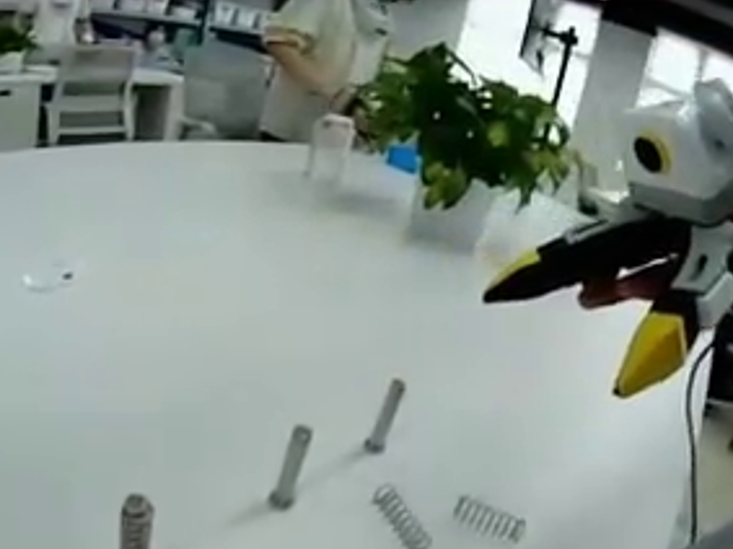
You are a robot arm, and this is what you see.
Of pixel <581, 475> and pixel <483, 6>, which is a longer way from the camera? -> pixel <483, 6>
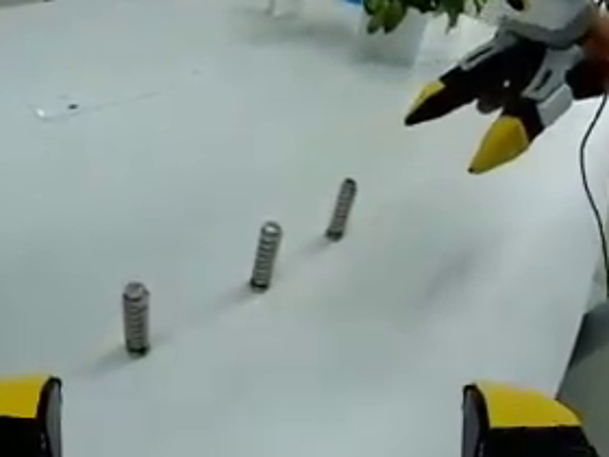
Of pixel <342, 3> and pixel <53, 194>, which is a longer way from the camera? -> pixel <342, 3>
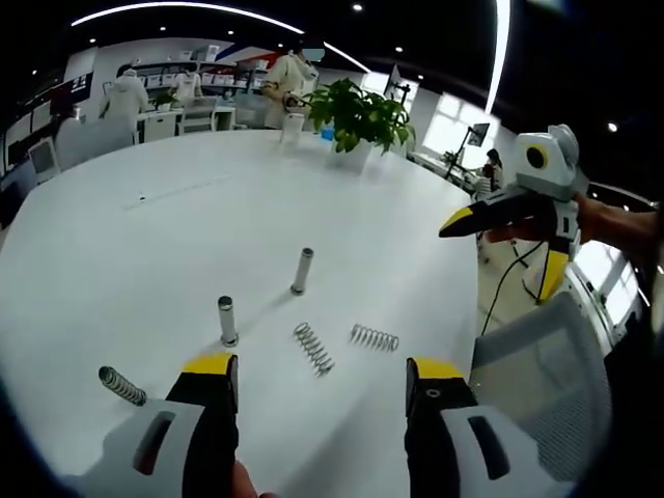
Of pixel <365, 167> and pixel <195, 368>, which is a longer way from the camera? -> pixel <365, 167>
